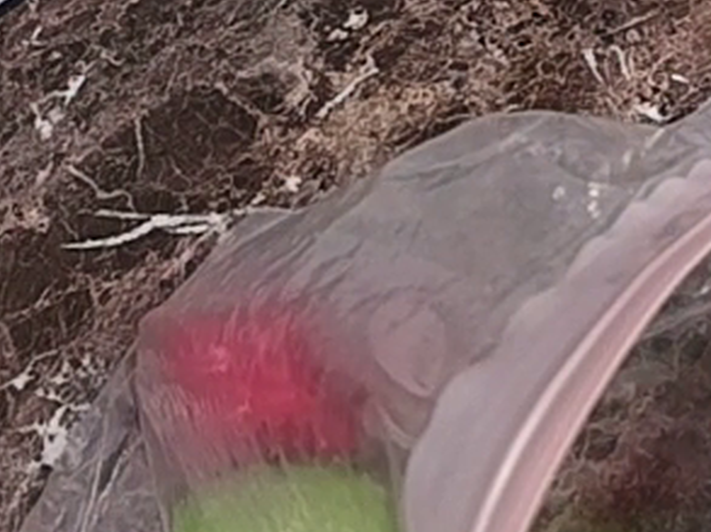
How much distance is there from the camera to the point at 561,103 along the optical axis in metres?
0.406

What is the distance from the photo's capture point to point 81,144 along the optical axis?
41.1 centimetres

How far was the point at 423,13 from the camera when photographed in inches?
17.31

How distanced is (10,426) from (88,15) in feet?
0.788

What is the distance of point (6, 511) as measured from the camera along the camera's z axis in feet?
1.070

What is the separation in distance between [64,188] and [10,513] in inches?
6.31

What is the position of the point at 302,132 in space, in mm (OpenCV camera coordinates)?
(-27, -65, 405)

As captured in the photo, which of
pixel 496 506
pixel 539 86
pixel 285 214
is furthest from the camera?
pixel 539 86

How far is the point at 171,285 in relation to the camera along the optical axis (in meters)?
0.370

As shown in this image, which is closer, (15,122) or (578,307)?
(578,307)

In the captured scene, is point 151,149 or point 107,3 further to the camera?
point 107,3

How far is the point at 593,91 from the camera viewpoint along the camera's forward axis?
16.08 inches

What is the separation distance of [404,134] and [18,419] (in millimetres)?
225

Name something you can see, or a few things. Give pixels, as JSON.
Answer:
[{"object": "floppy clear bag", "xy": [496, 273]}]

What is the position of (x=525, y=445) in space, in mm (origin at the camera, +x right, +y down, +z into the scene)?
(17, 18, 81)

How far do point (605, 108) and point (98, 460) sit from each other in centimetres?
29.3

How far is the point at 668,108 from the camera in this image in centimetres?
40.2

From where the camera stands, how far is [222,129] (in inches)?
16.14
